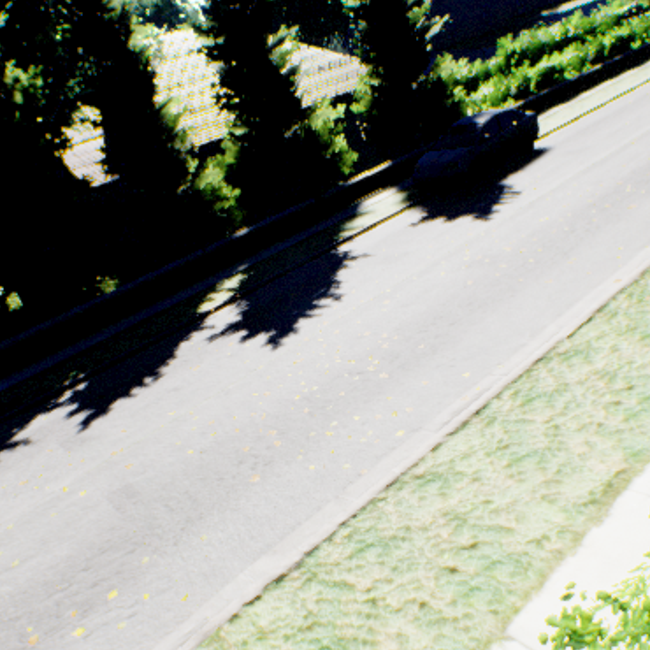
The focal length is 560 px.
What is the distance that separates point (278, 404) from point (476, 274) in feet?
15.5

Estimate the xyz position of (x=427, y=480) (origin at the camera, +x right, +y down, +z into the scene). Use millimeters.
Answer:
(1046, 1598, 5531)

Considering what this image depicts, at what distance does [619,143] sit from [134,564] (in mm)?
16856

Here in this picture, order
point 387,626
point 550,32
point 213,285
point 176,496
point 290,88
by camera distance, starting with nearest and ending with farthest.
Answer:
point 387,626, point 176,496, point 213,285, point 290,88, point 550,32

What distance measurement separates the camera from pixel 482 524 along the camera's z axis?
4755mm

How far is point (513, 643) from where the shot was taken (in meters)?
3.65

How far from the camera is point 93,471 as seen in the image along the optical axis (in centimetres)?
824

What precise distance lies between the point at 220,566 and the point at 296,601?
1.20 meters

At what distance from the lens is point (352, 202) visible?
20.7 m

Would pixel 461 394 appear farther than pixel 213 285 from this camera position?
No

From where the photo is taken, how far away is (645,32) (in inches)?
1274

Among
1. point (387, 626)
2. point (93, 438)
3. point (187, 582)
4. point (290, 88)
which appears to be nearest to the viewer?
point (387, 626)

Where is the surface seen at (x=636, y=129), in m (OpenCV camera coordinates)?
(9.40, -5.76, 17.55)

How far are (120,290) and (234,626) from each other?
42.8 ft

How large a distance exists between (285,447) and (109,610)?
108 inches

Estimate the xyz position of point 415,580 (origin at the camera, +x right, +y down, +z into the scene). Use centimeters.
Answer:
(75, 213, 441)

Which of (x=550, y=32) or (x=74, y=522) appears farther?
(x=550, y=32)

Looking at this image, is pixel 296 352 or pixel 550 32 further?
pixel 550 32

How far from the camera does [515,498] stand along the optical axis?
4.92 metres

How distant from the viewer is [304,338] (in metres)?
10.5

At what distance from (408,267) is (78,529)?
8.26 meters

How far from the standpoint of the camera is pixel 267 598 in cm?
474

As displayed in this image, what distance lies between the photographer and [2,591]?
20.4 ft
